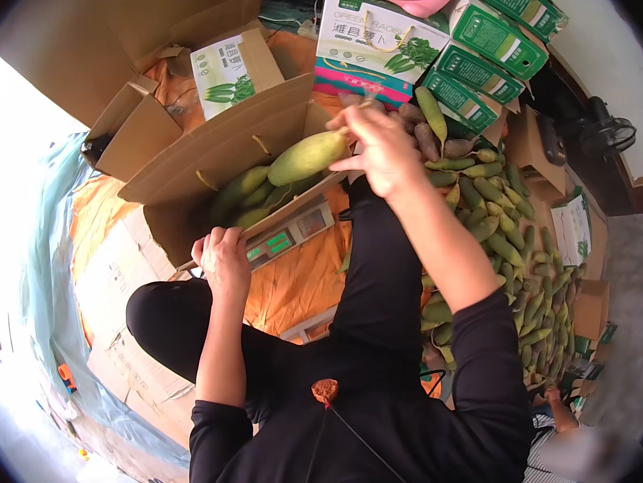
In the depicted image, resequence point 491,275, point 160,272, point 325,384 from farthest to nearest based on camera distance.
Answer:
point 160,272
point 325,384
point 491,275

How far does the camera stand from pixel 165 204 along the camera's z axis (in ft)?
1.310

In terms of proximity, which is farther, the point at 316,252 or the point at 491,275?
the point at 316,252

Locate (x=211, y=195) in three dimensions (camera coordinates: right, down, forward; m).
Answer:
(-0.247, -0.104, 0.508)

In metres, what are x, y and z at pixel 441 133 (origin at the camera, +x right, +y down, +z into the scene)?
(0.404, -0.361, 0.700)

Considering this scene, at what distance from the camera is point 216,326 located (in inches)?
12.74

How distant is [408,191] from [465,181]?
0.721 meters

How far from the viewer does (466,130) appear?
771 mm

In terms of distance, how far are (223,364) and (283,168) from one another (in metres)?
0.315

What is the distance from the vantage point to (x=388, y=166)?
24.0 centimetres

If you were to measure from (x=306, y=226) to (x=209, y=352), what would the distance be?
47.3 centimetres

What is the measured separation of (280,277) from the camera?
0.745 metres

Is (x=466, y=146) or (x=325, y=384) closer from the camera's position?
(x=325, y=384)

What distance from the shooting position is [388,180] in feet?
0.830

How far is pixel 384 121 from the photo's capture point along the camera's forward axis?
25.4 centimetres

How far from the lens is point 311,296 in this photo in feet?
2.479

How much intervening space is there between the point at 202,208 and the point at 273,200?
173mm

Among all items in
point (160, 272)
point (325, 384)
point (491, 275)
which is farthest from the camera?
point (160, 272)

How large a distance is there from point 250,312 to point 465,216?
0.807 meters

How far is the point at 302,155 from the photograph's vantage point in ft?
1.099

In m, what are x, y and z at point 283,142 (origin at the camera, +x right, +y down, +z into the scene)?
(-0.080, -0.206, 0.482)

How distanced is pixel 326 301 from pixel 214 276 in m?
0.472
